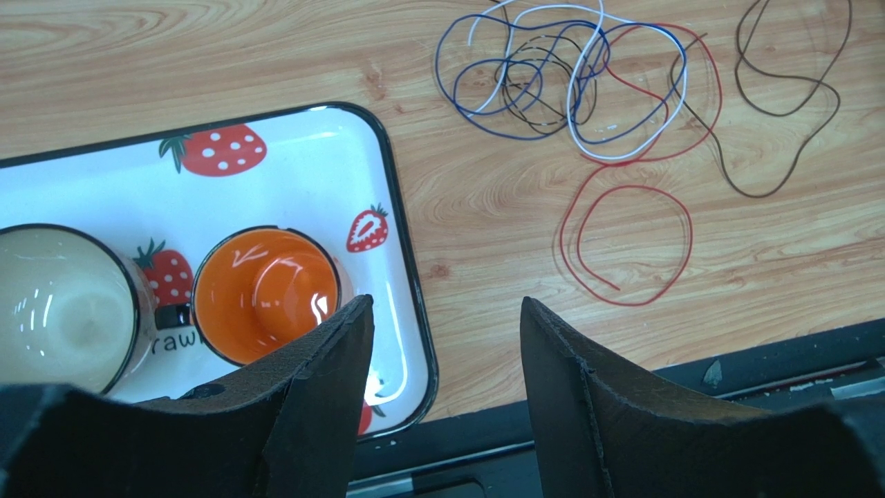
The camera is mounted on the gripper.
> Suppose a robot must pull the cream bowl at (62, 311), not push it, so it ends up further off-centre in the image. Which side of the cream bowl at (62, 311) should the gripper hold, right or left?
Left
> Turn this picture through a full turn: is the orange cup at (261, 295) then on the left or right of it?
Left
